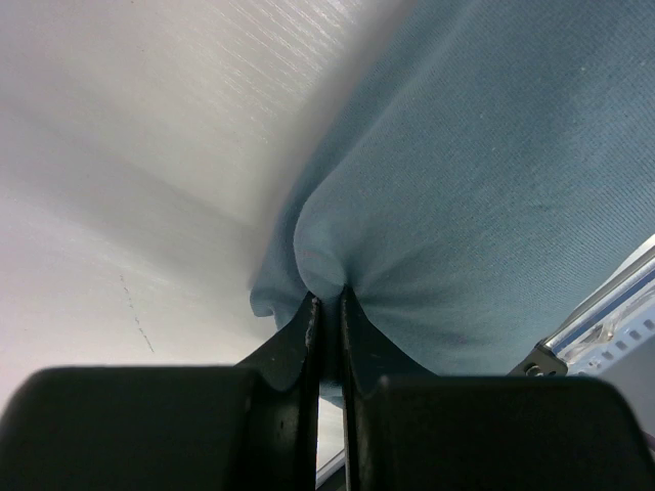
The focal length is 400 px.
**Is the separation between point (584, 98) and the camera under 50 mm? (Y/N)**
N

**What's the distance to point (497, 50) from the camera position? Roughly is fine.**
115 mm

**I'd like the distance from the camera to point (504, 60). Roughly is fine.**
116 mm

